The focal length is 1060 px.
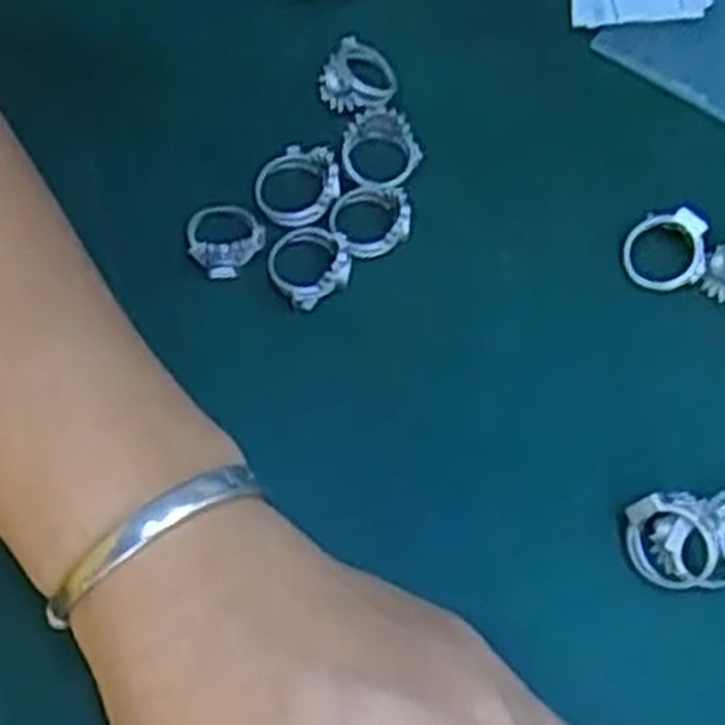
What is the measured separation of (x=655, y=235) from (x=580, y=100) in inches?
1.95

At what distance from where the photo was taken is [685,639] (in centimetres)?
27.2

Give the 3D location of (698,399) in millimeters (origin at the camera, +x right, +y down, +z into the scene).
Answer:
(86, 12, 298)

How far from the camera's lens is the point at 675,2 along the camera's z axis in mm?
346

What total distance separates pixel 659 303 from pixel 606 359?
0.023m

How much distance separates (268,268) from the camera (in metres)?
0.304

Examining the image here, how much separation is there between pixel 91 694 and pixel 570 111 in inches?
8.38

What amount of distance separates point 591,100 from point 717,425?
0.104 m

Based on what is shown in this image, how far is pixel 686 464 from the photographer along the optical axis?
0.951 ft

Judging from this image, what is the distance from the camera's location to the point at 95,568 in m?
0.203

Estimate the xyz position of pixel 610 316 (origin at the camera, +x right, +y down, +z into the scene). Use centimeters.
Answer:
(6.5, -1.1, 30.7)

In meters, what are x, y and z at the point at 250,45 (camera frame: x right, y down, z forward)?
(-0.037, -0.096, 0.342)

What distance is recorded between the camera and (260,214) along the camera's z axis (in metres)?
0.311

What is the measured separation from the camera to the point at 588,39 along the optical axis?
34.6 centimetres

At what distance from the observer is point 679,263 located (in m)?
0.312

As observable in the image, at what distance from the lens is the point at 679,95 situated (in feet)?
1.101

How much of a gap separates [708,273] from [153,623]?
0.187 metres
